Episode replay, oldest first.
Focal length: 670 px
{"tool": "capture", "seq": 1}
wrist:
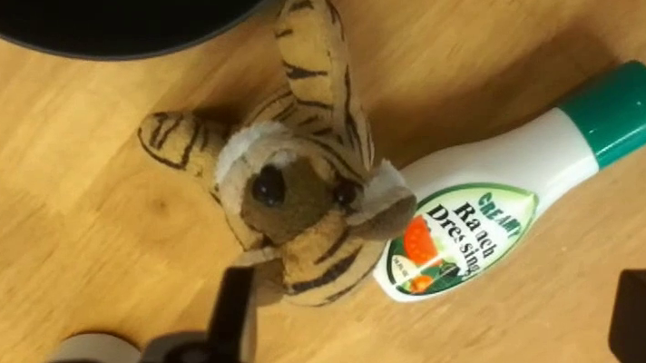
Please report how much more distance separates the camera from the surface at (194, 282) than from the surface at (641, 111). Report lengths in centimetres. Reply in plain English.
How much farther the surface at (194, 282) is than the surface at (641, 111) from the camera: 6.1 cm.
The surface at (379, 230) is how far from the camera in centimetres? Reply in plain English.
The surface at (379, 230) sits 20.3 cm from the camera.
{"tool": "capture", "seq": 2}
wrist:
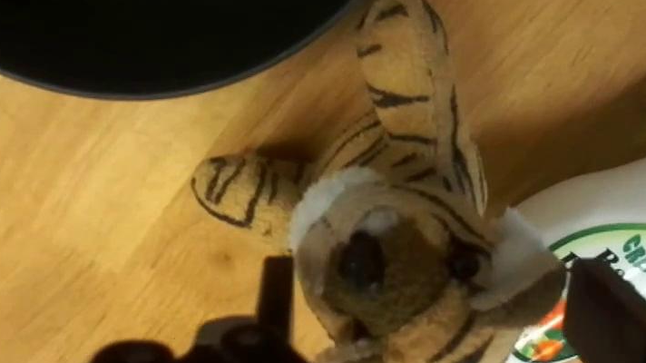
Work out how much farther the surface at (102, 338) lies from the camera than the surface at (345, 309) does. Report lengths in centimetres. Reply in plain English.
Along the optical axis, the surface at (102, 338) is offset behind the surface at (345, 309) by 13.5 cm.
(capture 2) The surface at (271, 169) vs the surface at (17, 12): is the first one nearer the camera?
no
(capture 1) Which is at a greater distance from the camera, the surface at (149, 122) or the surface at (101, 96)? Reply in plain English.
Of the two, the surface at (149, 122) and the surface at (101, 96), the farther is the surface at (101, 96).
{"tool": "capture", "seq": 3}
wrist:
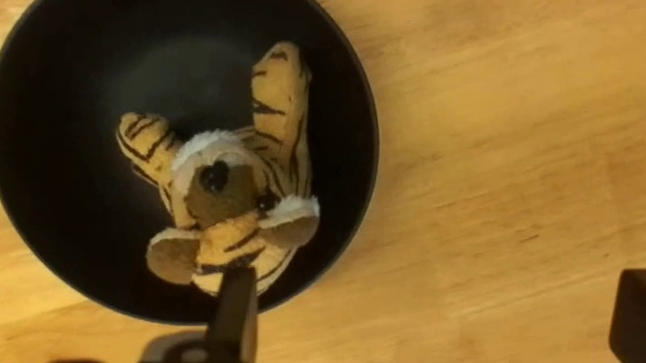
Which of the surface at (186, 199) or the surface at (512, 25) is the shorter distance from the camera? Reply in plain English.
Comparing how far the surface at (186, 199) and the surface at (512, 25) are from the camera, the nearer is the surface at (186, 199).
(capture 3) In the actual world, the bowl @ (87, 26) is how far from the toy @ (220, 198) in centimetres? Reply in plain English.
The segment joining the bowl @ (87, 26) and the toy @ (220, 198) has a length of 10.5 cm.
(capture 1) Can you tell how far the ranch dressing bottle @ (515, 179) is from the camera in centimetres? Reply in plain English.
The distance between the lens and the ranch dressing bottle @ (515, 179) is 28.8 cm.
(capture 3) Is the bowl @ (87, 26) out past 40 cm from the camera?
no
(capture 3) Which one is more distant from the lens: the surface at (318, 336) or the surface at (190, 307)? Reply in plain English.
Given the surface at (318, 336) and the surface at (190, 307), the farther one from the lens is the surface at (318, 336).
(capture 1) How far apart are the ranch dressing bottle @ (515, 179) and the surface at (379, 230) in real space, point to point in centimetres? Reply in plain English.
Measured point to point, the ranch dressing bottle @ (515, 179) and the surface at (379, 230) are 10.8 cm apart.
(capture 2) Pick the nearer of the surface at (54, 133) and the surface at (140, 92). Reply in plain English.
Comparing the surface at (54, 133) with the surface at (140, 92), the nearer to the camera is the surface at (140, 92).
